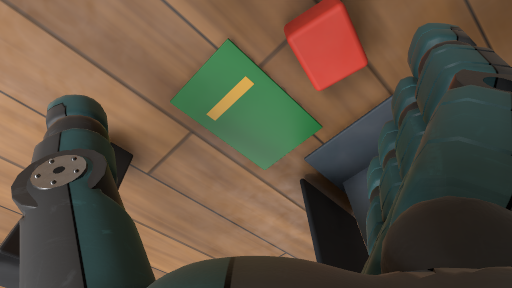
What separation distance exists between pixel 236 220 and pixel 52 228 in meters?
0.350

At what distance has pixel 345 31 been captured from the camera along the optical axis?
23.1 cm

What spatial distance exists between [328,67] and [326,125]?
93 millimetres

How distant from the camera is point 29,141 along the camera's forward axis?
0.328 meters

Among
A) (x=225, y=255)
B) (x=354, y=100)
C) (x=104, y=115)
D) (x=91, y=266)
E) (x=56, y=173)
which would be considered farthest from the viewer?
(x=225, y=255)

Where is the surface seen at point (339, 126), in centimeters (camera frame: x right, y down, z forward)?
(9.3, -2.0, 33.0)

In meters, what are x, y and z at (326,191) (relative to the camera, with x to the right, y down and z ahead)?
(0.094, 0.064, 0.395)

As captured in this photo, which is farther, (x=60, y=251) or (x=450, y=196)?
(x=60, y=251)

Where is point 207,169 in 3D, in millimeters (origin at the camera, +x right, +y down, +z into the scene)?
(-60, 31, 363)

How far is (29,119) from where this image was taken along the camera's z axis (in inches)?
12.22

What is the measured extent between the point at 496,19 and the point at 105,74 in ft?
1.189

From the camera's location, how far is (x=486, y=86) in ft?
0.282

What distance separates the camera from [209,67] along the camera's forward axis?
0.279m

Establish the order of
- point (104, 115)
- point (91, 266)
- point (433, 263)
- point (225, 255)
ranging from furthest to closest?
point (225, 255) → point (104, 115) → point (91, 266) → point (433, 263)

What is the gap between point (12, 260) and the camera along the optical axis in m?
0.203

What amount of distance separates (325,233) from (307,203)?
3.7cm

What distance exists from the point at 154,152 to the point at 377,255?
306mm

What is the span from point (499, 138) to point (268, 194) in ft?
1.120

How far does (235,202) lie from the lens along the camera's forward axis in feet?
1.320

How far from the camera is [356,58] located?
0.245 m

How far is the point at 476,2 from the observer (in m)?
0.254

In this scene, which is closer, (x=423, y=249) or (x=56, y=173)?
(x=423, y=249)

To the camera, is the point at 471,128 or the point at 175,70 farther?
the point at 175,70
